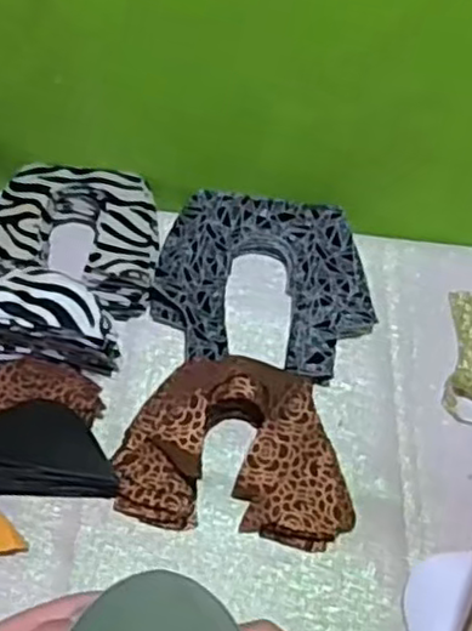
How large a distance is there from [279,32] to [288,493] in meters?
0.37

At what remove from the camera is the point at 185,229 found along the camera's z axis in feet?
2.49

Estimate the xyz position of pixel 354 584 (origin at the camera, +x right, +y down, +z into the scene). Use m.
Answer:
(0.090, 0.207, 0.633)

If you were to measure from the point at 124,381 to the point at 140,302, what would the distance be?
0.08 meters

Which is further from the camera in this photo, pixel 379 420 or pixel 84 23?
pixel 379 420

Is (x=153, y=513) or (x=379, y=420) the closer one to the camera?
(x=153, y=513)

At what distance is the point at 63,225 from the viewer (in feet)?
2.57

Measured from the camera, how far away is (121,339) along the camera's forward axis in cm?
72.0

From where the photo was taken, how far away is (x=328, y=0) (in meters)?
0.62

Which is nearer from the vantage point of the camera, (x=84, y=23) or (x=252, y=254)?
(x=84, y=23)

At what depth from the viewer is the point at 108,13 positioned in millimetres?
618

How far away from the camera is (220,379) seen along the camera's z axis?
660 millimetres

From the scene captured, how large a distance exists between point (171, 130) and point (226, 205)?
0.307 ft

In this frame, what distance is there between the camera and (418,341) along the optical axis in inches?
30.02

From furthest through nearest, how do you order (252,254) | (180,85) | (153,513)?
(252,254) > (180,85) > (153,513)

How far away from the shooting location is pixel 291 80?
0.68 meters

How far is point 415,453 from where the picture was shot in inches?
27.61

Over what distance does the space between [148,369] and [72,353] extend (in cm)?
7.1

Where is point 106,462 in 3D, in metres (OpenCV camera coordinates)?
(-0.104, 0.117, 0.629)

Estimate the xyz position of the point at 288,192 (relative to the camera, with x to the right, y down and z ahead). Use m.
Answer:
(0.050, -0.122, 0.780)

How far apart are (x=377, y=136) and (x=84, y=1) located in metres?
0.28

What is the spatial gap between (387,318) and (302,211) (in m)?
0.13

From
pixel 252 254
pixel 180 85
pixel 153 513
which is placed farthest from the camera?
pixel 252 254
